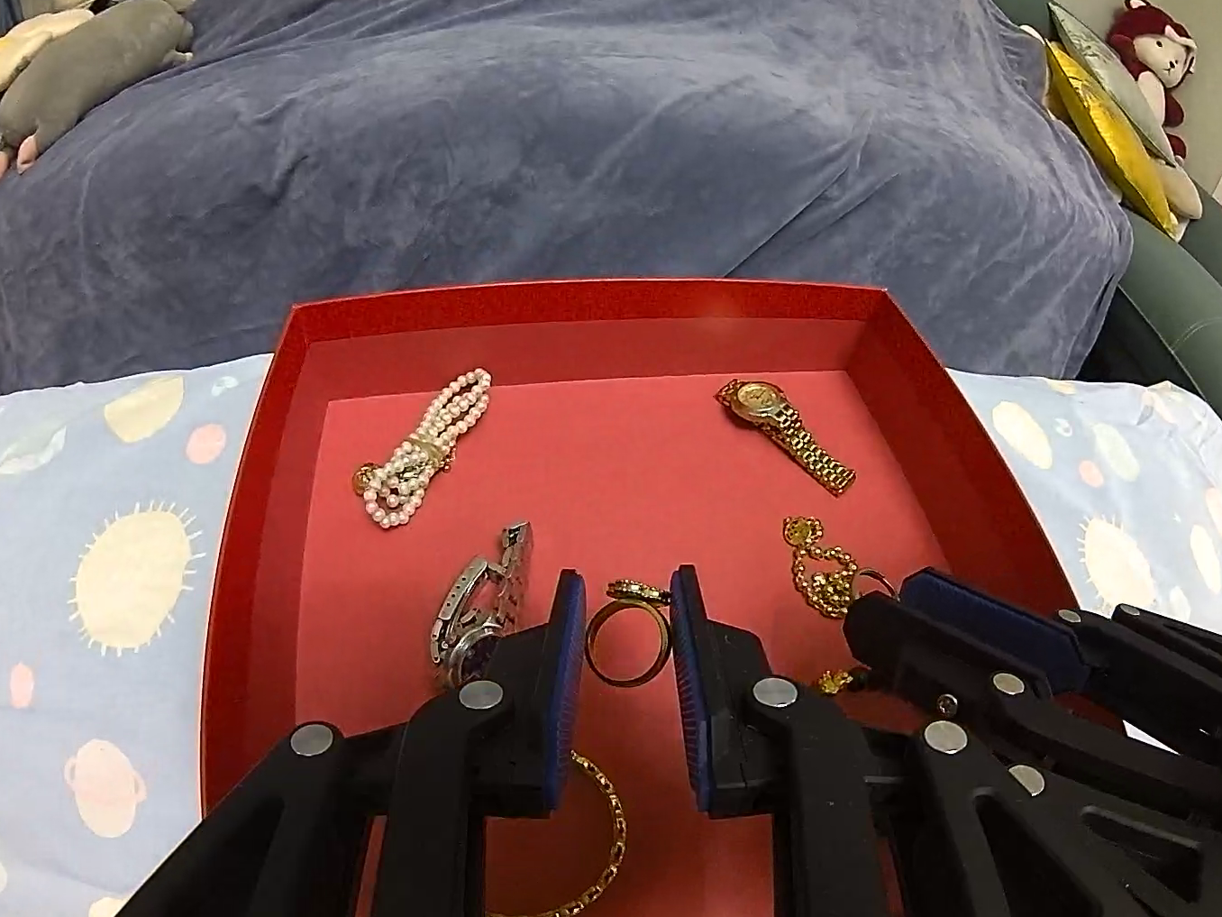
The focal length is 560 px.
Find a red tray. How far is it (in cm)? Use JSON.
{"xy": [606, 440], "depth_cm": 21.0}
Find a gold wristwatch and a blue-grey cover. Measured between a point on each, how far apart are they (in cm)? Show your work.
Gold wristwatch: pixel (755, 403), depth ~ 21.5 cm
Blue-grey cover: pixel (465, 61), depth ~ 51.4 cm
Difference in the image plane ~ 49.5 cm
Depth difference = 51.4 - 21.5 = 29.9 cm
Total distance = sqrt(difference in the image plane**2 + depth difference**2) = sqrt(49.5**2 + 29.9**2) = 57.8 cm
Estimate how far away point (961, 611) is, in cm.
12.3
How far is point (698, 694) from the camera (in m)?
0.08
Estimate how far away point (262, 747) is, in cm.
10.6
